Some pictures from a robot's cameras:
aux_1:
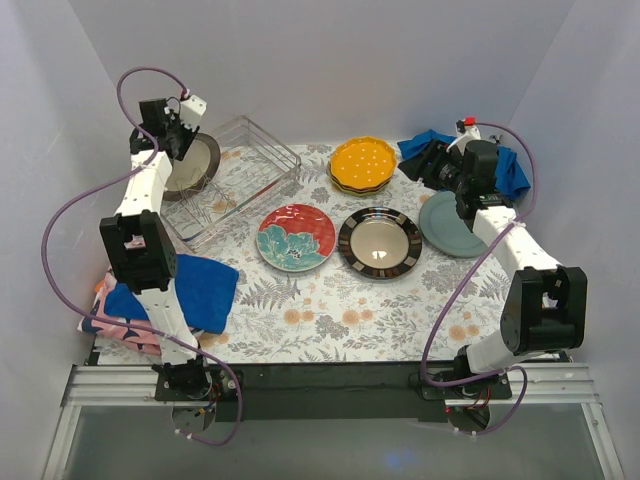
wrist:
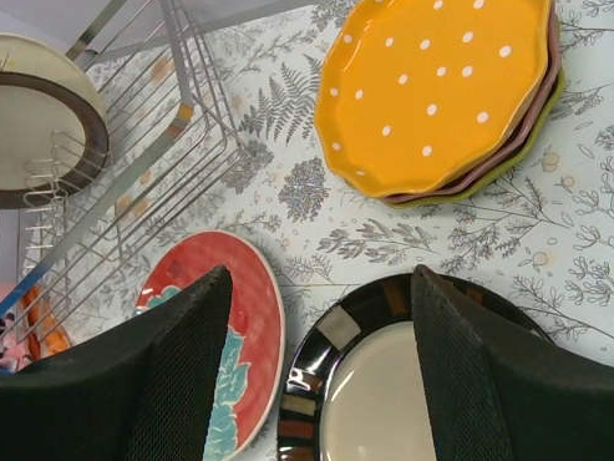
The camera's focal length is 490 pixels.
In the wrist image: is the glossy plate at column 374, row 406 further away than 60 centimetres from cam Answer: nope
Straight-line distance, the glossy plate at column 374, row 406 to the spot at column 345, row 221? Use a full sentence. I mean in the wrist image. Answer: The glossy plate at column 374, row 406 and the spot at column 345, row 221 sit about 15.0 centimetres from each other.
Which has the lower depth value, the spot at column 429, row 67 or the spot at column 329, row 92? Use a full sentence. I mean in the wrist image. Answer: Weighing the spot at column 429, row 67 against the spot at column 329, row 92 for camera distance, the nearer is the spot at column 429, row 67.
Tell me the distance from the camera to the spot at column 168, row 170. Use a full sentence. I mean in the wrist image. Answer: The spot at column 168, row 170 lies at roughly 59.0 centimetres from the camera.
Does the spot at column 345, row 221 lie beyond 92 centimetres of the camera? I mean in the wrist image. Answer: nope
